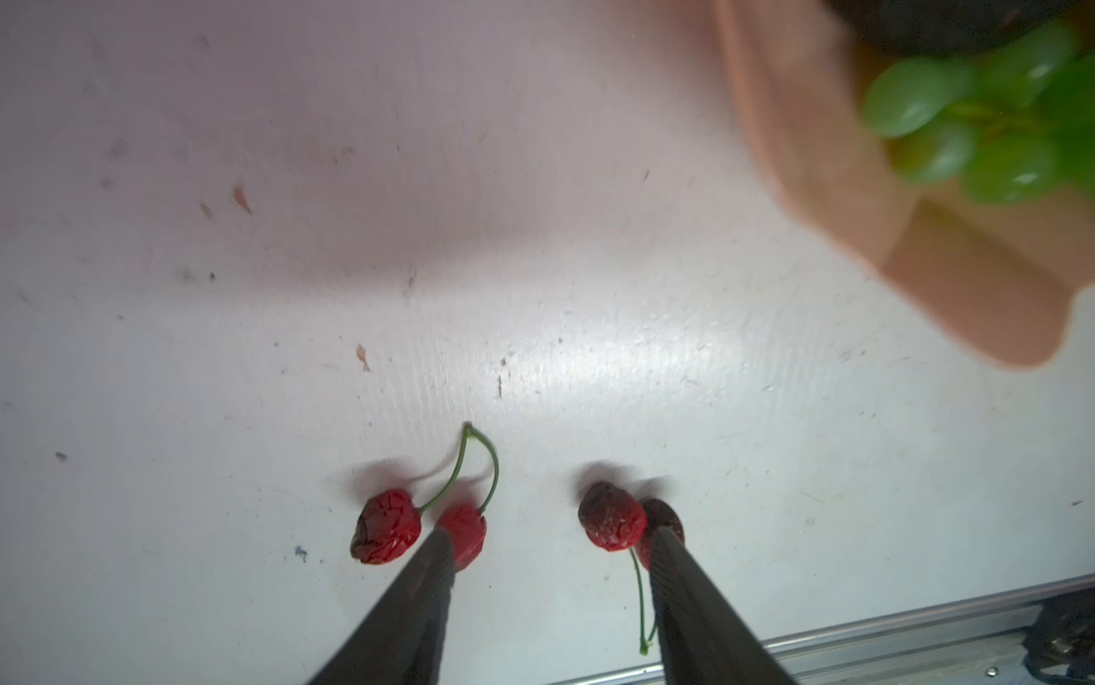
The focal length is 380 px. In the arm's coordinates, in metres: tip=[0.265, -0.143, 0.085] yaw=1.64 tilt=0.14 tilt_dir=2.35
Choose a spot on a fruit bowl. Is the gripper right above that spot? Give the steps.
Fruit bowl: pixel (994, 267)
Where the gripper would land: (525, 390)
Gap right in the image ≈ 0.139 m
Gap up in the image ≈ 0.058 m
Image right, in the arm's axes = (cos(yaw), sin(yaw)) = (cos(1.64), sin(1.64)) = (-0.069, 0.998)
Image up, in the arm's axes = (-sin(yaw), cos(yaw)) = (-0.998, -0.069)
Move = gap right * image right + gap up * image up = 0.139 * (-0.069, 0.998) + 0.058 * (-0.998, -0.069) = (-0.067, 0.135) m
Target = tip + move = (0.265, -0.143) + (-0.067, 0.135) = (0.198, -0.008) m
Distance to move = sqrt((-0.067)^2 + 0.135^2) = 0.151 m
Lined up (within 0.02 m)? 0.151 >= 0.02, so no
